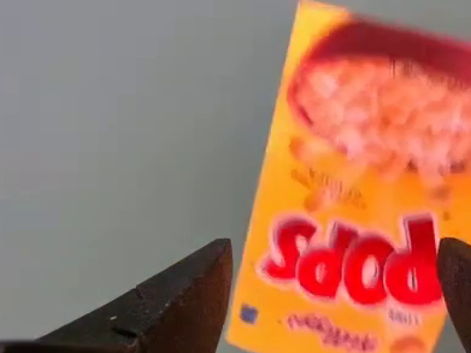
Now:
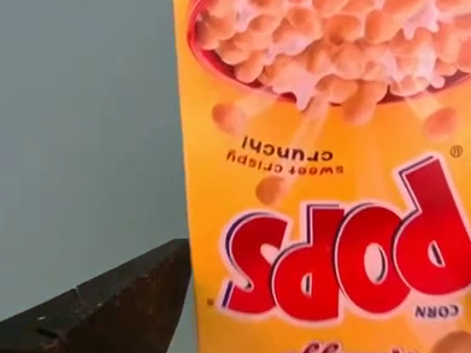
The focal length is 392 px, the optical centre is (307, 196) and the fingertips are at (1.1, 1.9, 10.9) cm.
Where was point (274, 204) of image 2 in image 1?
[313, 213]
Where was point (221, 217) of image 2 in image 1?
[275, 211]
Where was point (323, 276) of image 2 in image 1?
[332, 271]
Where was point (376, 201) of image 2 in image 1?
[382, 233]
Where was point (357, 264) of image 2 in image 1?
[357, 270]
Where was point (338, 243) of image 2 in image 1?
[348, 253]
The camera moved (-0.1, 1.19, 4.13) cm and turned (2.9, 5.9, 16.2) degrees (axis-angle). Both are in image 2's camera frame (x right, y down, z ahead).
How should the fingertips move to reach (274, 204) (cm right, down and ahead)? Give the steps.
Match in image 1: (313, 213)
Lens distortion: small
Corrected for the turn = (313, 213) rotated by (-2.9, -5.9, -16.2) degrees = (280, 236)
Disparity in y = 236 - 204 = 32 px
Pixels from centre = 236 - 196 = 40 px
Depth = (focal length * move down - pixels from centre * move ahead) / disparity = (392 * 1.19 - 40 * 4.13) / 32 = (466.48 - 165.2) / 32 = 301.28 / 32 = 9.4 cm
Right of the camera = (x - centre x) * depth / focal length = (274 - 307) * 9.4 / 392 = -0.8 cm
Down from the camera = (y - centre y) * depth / focal length = (204 - 196) * 9.4 / 392 = 0.2 cm
From the fingertips = (right, down, depth) - fingertips = (-0.8, 0.2, 9.4) - (1.1, 1.9, 10.9) = (-1.9, -1.7, -1.5) cm
If I closed now, would that point be between the fingertips? no
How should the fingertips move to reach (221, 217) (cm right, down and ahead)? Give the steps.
Match in image 1: (275, 211)
Lens distortion: small
Corrected for the turn = (275, 211) rotated by (-2.9, -5.9, -16.2) degrees = (243, 245)
Disparity in y = 245 - 217 = 28 px
Pixels from centre = 245 - 196 = 49 px
Depth = (focal length * move down - pixels from centre * move ahead) / disparity = (392 * 1.19 - 49 * 4.13) / 28 = (466.48 - 202.37) / 28 = 264.11 / 28 = 9.4 cm
Right of the camera = (x - centre x) * depth / focal length = (221 - 307) * 9.4 / 392 = -2.1 cm
Down from the camera = (y - centre y) * depth / focal length = (217 - 196) * 9.4 / 392 = 0.5 cm
From the fingertips = (right, down, depth) - fingertips = (-2.1, 0.5, 9.4) - (1.1, 1.9, 10.9) = (-3.2, -1.4, -1.5) cm
If I closed now, would that point be between the fingertips? maybe
